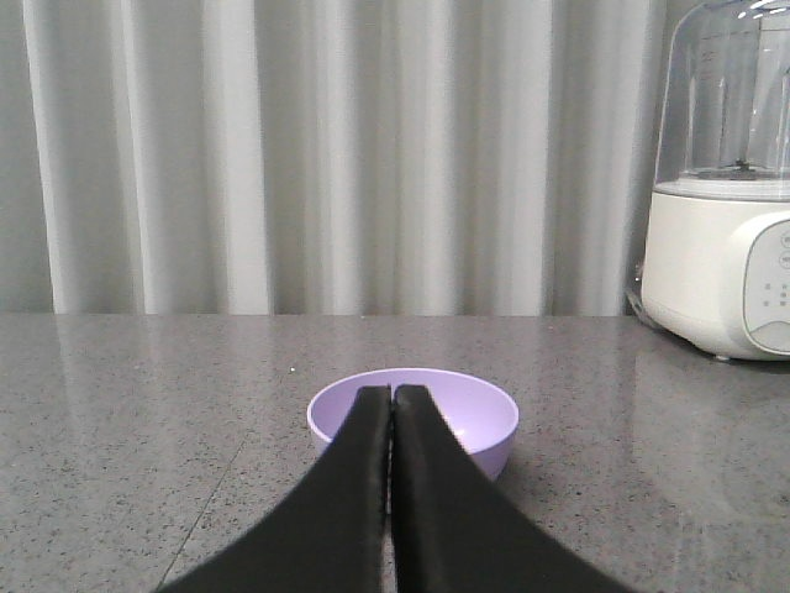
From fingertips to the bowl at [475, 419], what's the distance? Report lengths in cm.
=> 31.8 centimetres
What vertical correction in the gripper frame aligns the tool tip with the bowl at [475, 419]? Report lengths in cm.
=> 17.5 centimetres down
